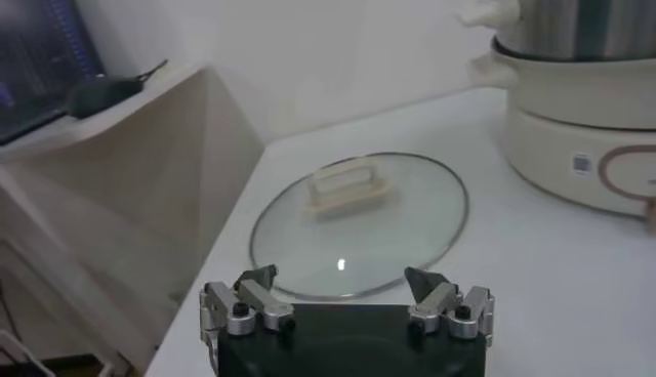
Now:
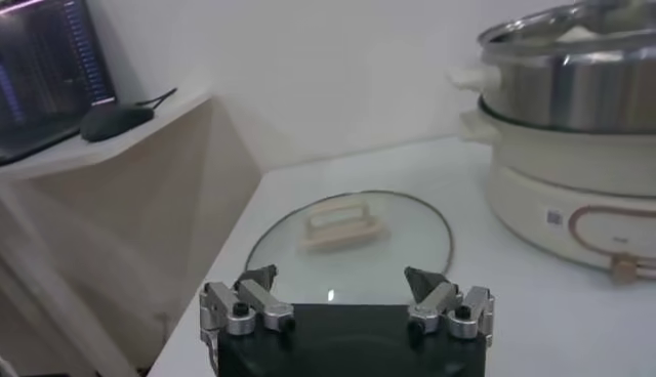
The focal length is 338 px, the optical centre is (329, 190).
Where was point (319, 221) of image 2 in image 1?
[324, 186]
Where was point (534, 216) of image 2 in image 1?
[557, 164]
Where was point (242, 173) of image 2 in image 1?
[243, 147]
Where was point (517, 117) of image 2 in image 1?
[537, 52]
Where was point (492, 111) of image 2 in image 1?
[508, 50]
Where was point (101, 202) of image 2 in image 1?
[105, 185]
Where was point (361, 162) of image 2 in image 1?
[366, 126]
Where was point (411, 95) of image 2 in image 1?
[416, 51]
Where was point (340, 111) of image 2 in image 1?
[341, 73]
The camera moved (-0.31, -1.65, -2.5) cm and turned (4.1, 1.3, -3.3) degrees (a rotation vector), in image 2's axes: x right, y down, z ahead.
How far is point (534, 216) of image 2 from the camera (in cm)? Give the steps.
Same point in image 1: (557, 164)
Lens distortion: small
Without the rotation = (557, 164) rotated by (-4.1, -1.3, 3.3) degrees = (546, 201)
Shift in y = 201 - 216 = -15 px
Pixels from centre = 201 - 190 = 11 px
Depth = (focal length · move down - pixels from centre · move ahead) / shift = (338 · (-1.65) - 11 · (-2.5)) / (-15) = (-557.7 - (-27.5)) / (-15) = -530.2 / (-15) = 35.3 cm
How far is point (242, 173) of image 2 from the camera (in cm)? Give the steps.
Same point in image 1: (243, 147)
Lens distortion: small
Without the rotation = (243, 147) rotated by (-4.1, -1.3, 3.3) degrees = (237, 166)
Shift in y = 166 - 173 = -7 px, too small to triangulate
Estimated depth ≈ 78.7 cm
